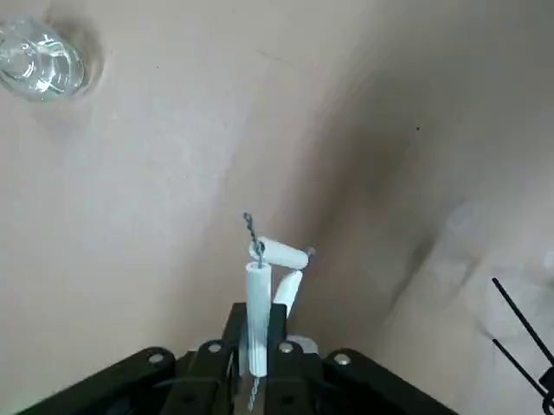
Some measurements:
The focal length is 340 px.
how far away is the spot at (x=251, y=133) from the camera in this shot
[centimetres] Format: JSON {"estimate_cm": 38.7}
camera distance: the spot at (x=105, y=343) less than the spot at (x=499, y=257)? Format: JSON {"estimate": false}
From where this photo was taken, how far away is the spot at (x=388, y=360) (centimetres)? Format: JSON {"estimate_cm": 48.0}
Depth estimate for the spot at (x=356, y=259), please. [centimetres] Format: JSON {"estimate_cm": 43.2}
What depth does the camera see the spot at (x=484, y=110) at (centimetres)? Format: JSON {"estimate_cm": 36.9}
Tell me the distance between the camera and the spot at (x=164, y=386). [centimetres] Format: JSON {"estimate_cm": 9.3}
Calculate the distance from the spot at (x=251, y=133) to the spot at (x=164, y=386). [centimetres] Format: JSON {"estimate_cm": 32.6}
